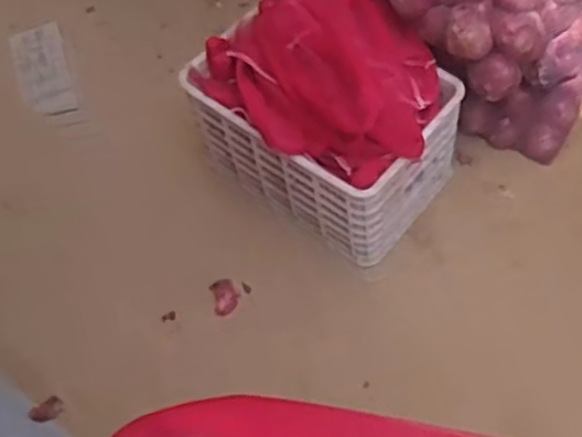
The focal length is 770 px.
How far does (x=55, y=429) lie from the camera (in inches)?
61.34

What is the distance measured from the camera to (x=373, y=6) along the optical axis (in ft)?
5.18

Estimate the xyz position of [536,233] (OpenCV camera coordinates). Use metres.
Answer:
(0.542, 0.033, 1.650)

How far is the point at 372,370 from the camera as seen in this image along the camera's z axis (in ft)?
5.14

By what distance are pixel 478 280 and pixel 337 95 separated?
528mm

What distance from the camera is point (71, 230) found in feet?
5.86

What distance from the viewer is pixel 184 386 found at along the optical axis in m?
1.59

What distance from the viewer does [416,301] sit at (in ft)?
5.39

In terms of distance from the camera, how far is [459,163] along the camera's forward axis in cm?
175.1

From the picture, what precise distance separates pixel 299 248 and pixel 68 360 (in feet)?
1.71

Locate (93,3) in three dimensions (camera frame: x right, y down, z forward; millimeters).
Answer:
(-517, -571, 2113)

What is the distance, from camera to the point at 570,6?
4.685ft

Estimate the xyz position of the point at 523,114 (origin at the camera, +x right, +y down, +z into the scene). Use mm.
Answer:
(521, -232, 1679)

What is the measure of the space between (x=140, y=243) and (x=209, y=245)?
0.15 meters

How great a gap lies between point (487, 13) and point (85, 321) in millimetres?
1019

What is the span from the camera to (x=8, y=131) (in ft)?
6.45
